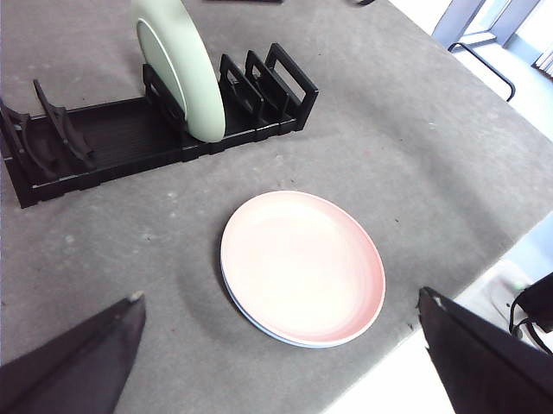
Query: 10 centimeters wide hole, the pink plate pass or not
(yes/no)
Result: no
